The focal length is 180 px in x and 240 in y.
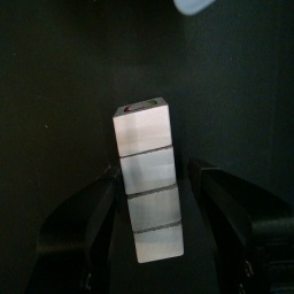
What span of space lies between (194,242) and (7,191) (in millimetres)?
186

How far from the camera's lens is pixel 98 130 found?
162 mm

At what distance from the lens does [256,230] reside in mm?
71

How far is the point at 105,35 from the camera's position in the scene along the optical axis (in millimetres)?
151

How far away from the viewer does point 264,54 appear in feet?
0.523

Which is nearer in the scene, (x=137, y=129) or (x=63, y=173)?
(x=137, y=129)

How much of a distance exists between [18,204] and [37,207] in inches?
0.66

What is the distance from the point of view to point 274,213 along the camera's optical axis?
0.073m

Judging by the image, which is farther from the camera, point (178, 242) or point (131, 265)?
point (131, 265)

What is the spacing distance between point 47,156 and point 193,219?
14.7 centimetres

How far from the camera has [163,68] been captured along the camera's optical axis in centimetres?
15.7

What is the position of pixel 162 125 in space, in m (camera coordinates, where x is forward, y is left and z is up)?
(0.127, -0.010, 0.011)

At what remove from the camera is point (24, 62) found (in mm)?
150

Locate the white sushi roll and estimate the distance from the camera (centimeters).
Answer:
(146, 155), 13.0 centimeters

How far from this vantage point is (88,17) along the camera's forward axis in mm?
148

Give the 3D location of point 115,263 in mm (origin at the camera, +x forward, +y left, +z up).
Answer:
(185, 33, -91)

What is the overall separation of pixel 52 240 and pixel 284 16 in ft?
0.690
